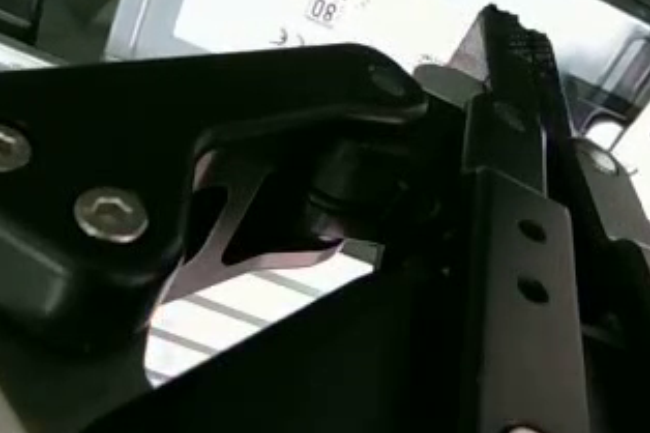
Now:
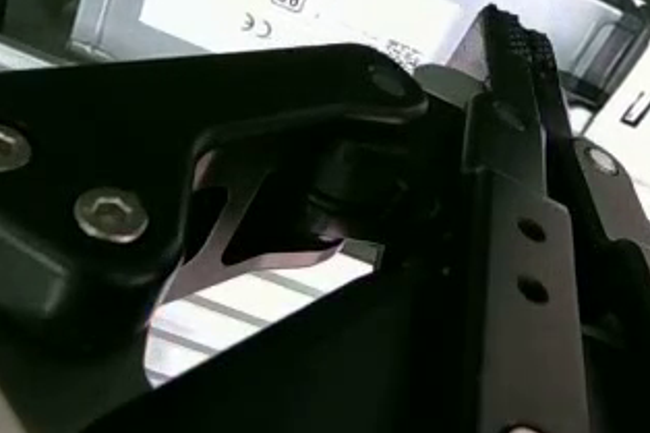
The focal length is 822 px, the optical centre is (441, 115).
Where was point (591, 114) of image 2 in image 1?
[621, 128]
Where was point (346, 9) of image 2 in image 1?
[379, 23]
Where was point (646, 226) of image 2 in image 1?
on the gripper
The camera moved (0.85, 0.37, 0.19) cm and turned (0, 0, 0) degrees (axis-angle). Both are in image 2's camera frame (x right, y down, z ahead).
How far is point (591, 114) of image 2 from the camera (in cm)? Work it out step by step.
Match in image 1: (621, 128)
Lens distortion: small
With the camera's turn undone = (621, 128) rotated by (0, 0, 0) degrees = (621, 128)
Shift in x = 621 - 591 = 30 px
Pixels from centre = 621 - 441 = 180 px
Depth = (focal length * move right - pixels from centre * move ahead) / shift = (822 * 0.85 - 180 * 0.19) / 30 = (698.7 - 34.2) / 30 = 664.5 / 30 = 22.1 cm
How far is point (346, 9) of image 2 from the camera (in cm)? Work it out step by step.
Match in image 1: (379, 23)
Lens distortion: small
With the camera's turn undone = (379, 23) rotated by (0, 0, 0) degrees = (379, 23)
Shift in x = 379 - 346 = 33 px
Pixels from centre = 379 - 441 = -62 px
Depth = (focal length * move right - pixels from centre * move ahead) / shift = (822 * 0.85 - (-62) * 0.19) / 33 = (698.7 - (-11.78)) / 33 = 710.48 / 33 = 21.5 cm
